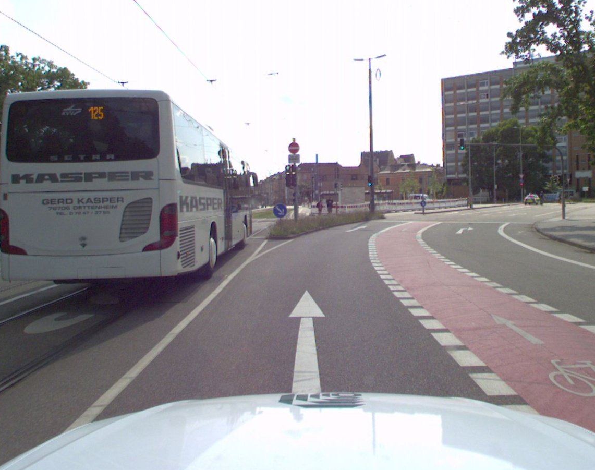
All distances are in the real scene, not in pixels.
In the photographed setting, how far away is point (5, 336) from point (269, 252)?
9.99m

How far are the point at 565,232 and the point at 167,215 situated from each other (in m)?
19.8

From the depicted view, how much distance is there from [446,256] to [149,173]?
31.6 ft

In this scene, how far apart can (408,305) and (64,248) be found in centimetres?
499

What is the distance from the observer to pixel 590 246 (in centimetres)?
1614

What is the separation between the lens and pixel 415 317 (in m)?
6.67

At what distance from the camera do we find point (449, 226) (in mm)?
28724

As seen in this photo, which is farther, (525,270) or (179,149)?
(525,270)

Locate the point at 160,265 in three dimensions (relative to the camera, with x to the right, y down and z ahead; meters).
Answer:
(-1.94, 0.41, 7.30)

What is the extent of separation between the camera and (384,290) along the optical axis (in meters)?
8.72

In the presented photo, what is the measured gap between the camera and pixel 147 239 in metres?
7.27

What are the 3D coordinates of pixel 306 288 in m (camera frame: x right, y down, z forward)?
(0.18, 0.92, 9.03)

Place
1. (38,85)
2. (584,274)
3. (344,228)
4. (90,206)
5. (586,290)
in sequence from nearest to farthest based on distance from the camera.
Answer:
(38,85), (90,206), (586,290), (584,274), (344,228)

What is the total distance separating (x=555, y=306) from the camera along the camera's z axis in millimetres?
7283

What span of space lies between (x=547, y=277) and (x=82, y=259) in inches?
337

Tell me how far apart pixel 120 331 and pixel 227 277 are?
4.24 meters

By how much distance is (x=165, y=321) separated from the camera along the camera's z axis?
6.65m

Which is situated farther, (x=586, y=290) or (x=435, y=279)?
(x=435, y=279)

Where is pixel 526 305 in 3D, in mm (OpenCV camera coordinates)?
(3314, 991, 7260)

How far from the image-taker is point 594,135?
88.9 ft

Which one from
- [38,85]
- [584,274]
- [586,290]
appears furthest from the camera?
[584,274]

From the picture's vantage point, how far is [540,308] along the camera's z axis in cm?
717

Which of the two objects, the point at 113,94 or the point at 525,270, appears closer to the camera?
the point at 113,94
